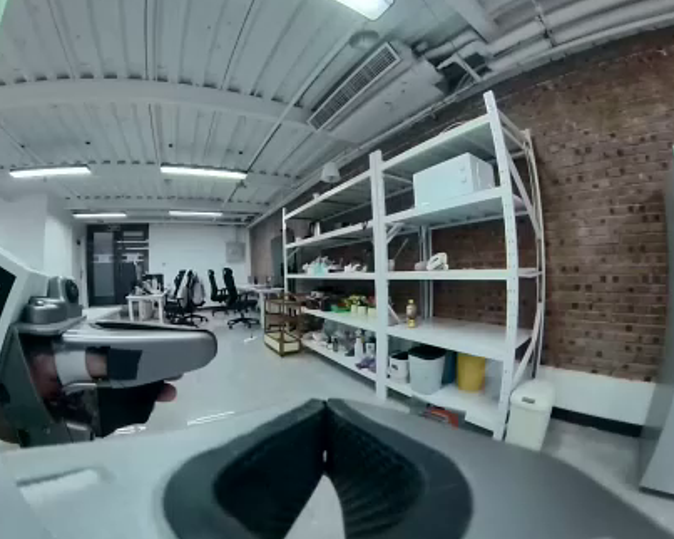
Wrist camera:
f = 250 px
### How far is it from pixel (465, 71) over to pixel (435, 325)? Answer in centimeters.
209.0 cm

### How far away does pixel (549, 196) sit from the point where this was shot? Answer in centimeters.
139.9 cm

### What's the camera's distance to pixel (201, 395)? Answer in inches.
74.1 in

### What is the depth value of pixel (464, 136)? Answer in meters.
1.338 m

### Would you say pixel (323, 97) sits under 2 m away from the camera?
no

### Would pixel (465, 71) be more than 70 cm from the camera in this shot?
yes

